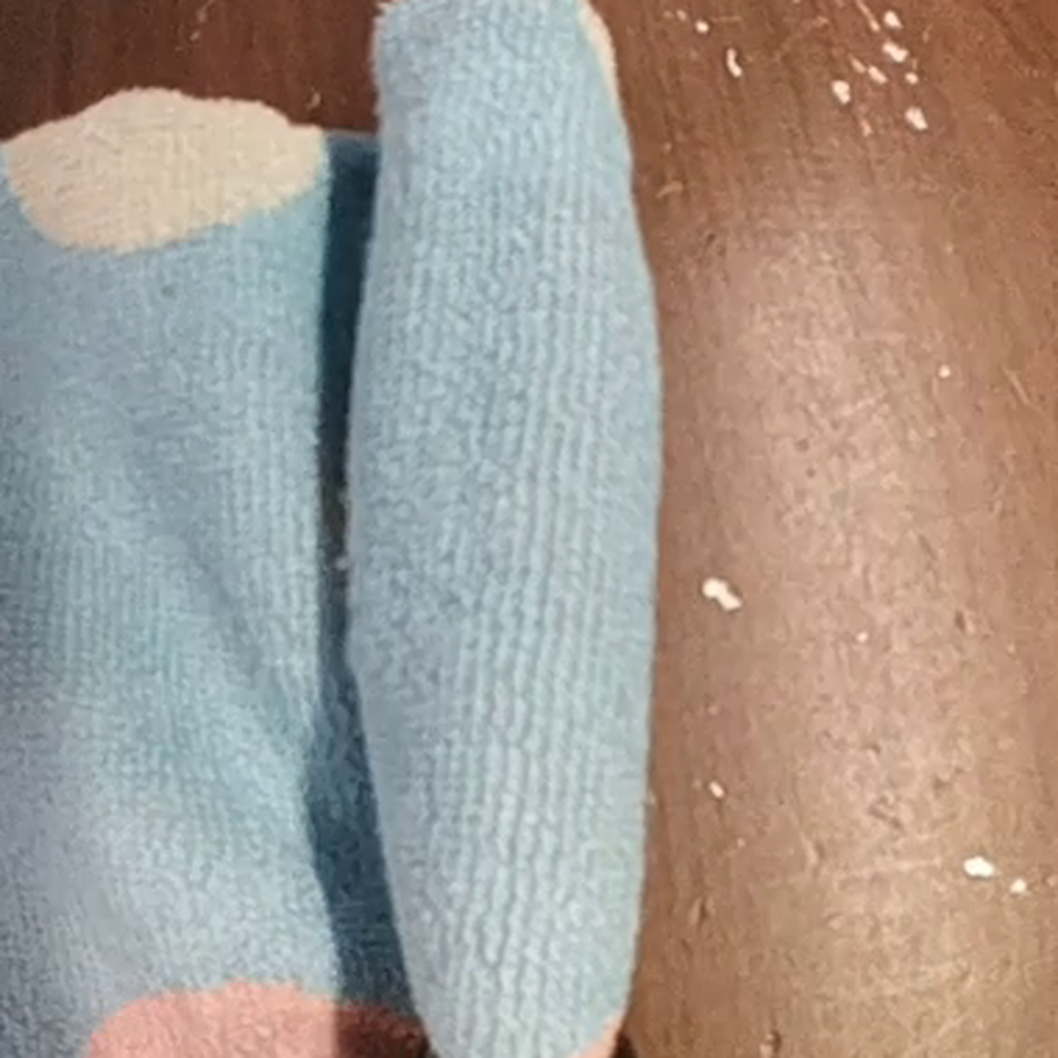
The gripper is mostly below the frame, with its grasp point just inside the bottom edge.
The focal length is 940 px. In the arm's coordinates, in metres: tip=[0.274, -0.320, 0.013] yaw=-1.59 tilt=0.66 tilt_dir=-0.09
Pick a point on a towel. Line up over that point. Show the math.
Towel: at (132, 505)
Where the gripper would land: (527, 1041)
Gap right in the picture ≈ -0.041 m
Gap up in the picture ≈ 0.055 m
Picture right, in the arm's axes = (cos(yaw), sin(yaw)) = (cos(-1.59), sin(-1.59)) = (-0.019, -1.000)
Picture up, in the arm's axes = (-sin(yaw), cos(yaw)) = (1.000, -0.019)
Move = gap right × picture right + gap up × picture up = -0.041 × (-0.019, -1.000) + 0.055 × (1.000, -0.019) = (0.056, 0.040) m
Target = tip + move = (0.274, -0.320) + (0.056, 0.040) = (0.330, -0.280) m
Length of the move = √(0.056² + 0.040²) = 0.069 m
Already lined up (within 0.02 m)? 0.069 ≥ 0.02, so no
